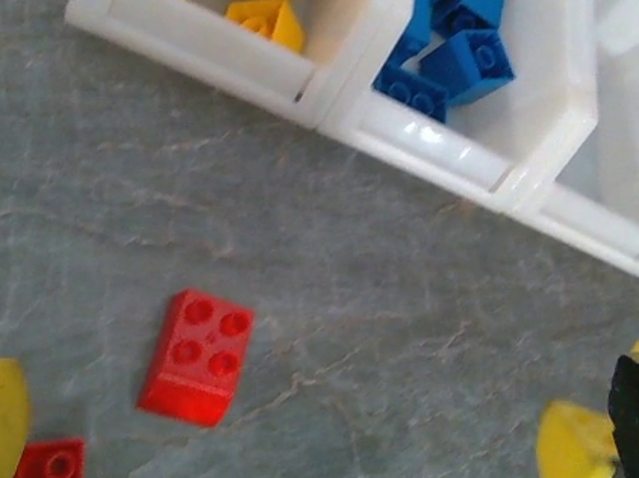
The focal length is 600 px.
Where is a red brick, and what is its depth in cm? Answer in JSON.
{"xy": [196, 357], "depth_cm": 22.8}
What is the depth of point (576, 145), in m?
0.310
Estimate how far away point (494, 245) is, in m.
0.355
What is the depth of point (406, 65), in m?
0.357
